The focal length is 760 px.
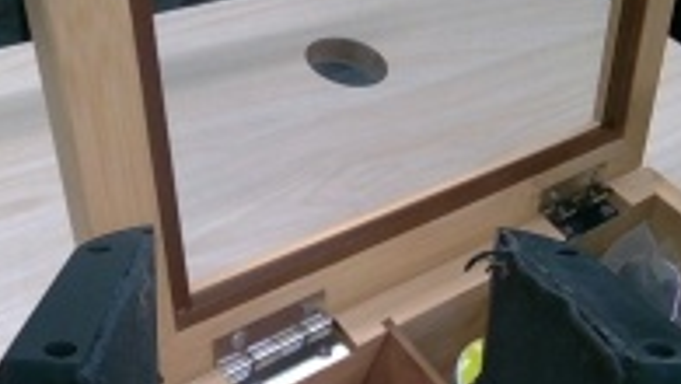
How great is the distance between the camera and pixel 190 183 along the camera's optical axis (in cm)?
19.0

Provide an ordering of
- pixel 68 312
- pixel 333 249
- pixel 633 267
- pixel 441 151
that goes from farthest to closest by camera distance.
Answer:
pixel 633 267 → pixel 441 151 → pixel 333 249 → pixel 68 312

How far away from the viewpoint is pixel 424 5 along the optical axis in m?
0.23

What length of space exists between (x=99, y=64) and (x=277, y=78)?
59 mm

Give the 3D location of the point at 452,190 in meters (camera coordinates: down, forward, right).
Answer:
(0.000, 0.252, 0.035)

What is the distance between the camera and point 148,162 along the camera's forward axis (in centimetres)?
16.7

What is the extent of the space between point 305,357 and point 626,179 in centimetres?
16.1

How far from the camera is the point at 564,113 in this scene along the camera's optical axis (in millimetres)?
285

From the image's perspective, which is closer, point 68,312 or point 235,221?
point 68,312

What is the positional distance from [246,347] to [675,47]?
1.520 feet

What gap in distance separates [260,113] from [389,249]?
0.200 feet

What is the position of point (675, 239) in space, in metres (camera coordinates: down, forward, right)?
(0.019, 0.301, 0.126)

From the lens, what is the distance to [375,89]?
0.23 m

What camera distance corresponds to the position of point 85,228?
16.5 centimetres

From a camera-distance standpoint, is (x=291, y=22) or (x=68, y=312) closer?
(x=68, y=312)

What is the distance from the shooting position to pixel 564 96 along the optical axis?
0.28 m

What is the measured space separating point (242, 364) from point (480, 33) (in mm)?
129

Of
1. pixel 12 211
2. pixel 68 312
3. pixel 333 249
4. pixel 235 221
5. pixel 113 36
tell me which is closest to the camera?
pixel 68 312

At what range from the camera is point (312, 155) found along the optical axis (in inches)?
8.44

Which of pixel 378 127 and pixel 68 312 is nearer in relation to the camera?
pixel 68 312

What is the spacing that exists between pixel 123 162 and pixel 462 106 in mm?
125

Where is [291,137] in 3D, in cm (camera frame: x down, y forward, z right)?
(-1.5, 20.9, -1.4)

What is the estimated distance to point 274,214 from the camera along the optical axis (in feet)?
0.68
